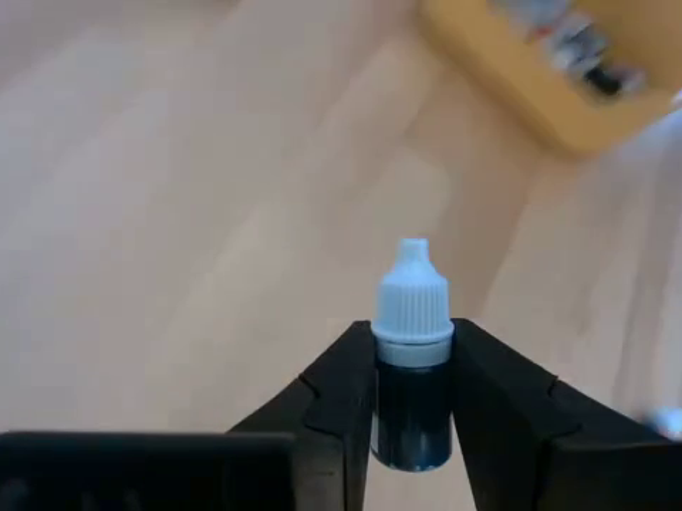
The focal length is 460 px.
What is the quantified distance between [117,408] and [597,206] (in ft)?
1.110

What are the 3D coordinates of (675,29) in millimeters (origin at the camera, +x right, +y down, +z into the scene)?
(252, -171, 338)

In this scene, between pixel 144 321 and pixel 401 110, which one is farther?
pixel 401 110

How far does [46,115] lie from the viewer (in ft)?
0.816

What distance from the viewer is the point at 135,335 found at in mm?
219

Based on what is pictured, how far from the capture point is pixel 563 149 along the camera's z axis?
326mm

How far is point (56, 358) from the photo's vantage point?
0.674 feet

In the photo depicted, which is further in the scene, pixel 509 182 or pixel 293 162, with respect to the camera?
pixel 509 182

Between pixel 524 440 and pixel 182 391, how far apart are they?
188 millimetres

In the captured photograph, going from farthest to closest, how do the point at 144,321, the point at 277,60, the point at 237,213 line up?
the point at 277,60
the point at 237,213
the point at 144,321

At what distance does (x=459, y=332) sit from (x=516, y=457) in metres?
0.035

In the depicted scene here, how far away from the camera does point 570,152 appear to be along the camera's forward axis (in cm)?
32.3

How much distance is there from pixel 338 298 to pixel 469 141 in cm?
16.0

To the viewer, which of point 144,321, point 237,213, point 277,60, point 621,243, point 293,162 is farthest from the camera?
point 621,243

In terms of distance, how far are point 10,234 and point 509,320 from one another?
273mm

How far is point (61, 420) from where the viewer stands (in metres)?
0.197

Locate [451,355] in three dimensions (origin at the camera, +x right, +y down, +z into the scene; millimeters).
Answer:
(22, 20, 91)

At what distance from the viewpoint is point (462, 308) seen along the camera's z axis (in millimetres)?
275

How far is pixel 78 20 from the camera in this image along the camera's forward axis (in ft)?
0.914

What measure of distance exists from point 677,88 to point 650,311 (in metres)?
0.179

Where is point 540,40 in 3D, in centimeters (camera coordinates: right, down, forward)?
(14.3, -15.4, 32.4)

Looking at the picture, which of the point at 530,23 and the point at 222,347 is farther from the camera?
the point at 530,23

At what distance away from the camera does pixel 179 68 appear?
0.285 metres
